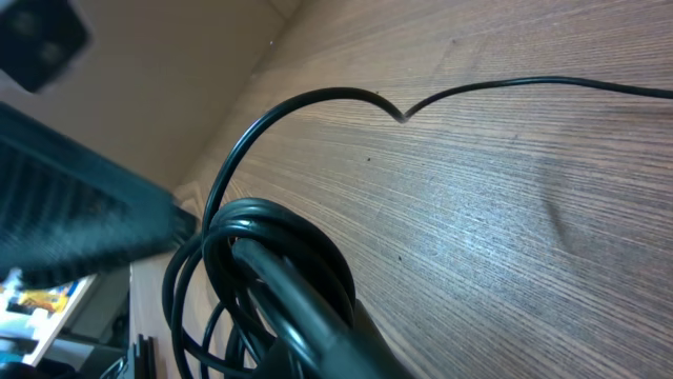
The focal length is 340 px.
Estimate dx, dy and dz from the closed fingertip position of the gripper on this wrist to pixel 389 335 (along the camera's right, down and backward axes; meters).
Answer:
(0.033, 0.051, -0.105)

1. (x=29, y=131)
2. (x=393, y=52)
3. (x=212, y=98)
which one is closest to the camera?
(x=29, y=131)

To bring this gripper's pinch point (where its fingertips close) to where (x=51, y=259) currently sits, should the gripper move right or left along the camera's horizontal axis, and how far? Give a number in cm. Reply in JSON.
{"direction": "left", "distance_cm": 8.5}

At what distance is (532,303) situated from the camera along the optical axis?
0.15 metres

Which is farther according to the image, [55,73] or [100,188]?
[55,73]

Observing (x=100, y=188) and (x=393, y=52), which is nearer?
(x=100, y=188)

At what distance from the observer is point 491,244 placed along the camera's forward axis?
18.3cm

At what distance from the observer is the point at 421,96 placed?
292 mm

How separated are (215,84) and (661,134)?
2.529 ft

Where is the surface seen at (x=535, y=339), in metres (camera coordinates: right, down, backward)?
(0.088, 0.066, -0.147)

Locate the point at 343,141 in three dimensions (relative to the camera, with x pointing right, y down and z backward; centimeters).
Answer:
(1.0, -4.8, -34.7)

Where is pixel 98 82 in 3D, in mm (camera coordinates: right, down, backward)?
(-461, -208, -663)

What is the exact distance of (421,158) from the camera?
254mm

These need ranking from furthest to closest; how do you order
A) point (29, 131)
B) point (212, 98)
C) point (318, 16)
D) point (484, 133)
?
point (212, 98) → point (318, 16) → point (484, 133) → point (29, 131)

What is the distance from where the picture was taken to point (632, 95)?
6.64 inches

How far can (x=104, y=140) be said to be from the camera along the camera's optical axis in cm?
69.3

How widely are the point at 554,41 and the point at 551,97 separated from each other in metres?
0.05

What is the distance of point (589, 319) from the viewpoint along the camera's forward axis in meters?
0.14

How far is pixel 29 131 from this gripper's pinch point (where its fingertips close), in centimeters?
10.7

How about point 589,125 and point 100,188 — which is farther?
point 589,125

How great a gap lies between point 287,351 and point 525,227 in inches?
6.05

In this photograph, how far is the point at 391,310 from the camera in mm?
207

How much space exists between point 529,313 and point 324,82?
382 millimetres

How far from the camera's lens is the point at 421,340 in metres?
0.18

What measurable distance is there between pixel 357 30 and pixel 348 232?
0.33 meters

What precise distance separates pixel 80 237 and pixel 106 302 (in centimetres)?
205.9

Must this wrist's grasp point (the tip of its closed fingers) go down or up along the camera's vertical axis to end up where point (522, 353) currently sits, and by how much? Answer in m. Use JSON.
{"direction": "down", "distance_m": 0.037}
